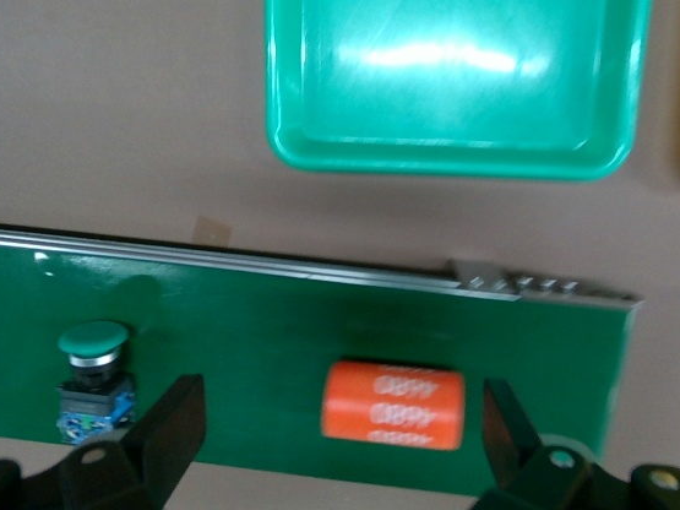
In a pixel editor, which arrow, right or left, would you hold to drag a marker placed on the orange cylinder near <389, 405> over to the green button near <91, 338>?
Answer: left
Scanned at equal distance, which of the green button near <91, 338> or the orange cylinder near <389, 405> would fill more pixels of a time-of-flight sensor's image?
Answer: the orange cylinder
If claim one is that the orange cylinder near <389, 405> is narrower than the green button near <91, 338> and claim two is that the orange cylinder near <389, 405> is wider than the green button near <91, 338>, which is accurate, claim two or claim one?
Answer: claim two
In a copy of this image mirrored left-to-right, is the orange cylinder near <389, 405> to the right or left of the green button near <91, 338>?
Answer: left
